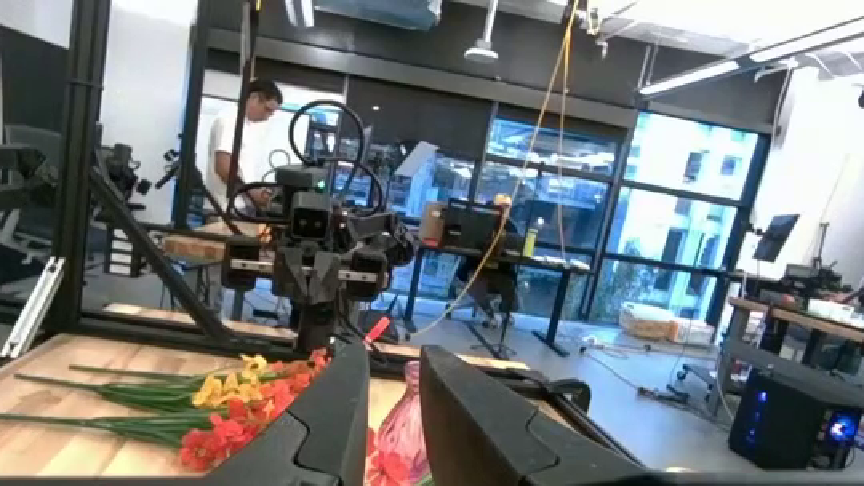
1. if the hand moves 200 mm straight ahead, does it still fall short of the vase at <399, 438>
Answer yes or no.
Yes.
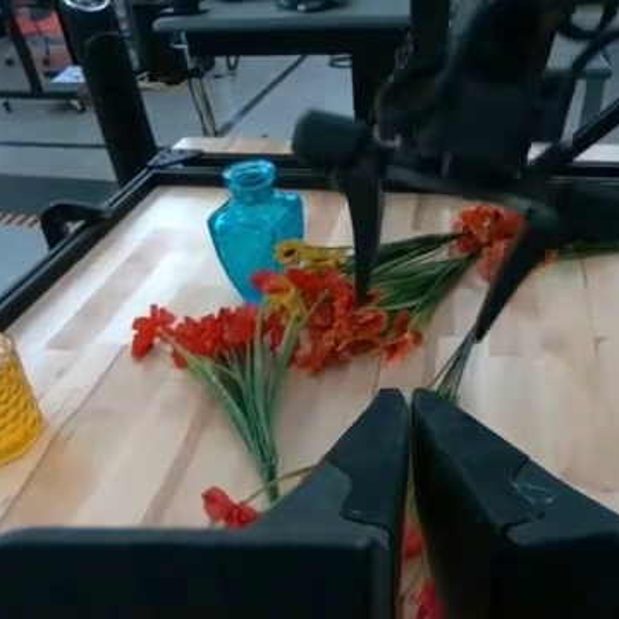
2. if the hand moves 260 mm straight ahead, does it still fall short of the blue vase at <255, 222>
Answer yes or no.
Yes.
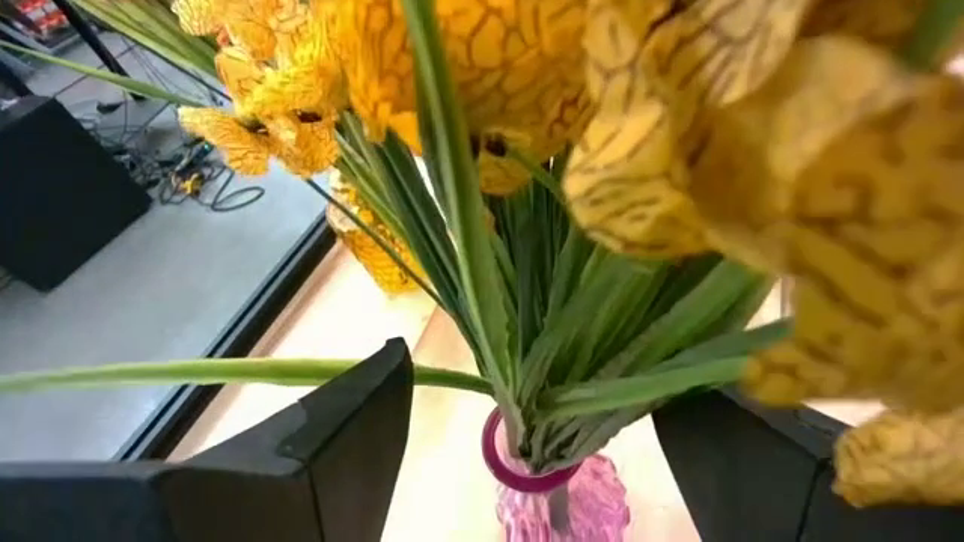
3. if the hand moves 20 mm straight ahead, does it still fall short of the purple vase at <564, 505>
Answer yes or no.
Yes.
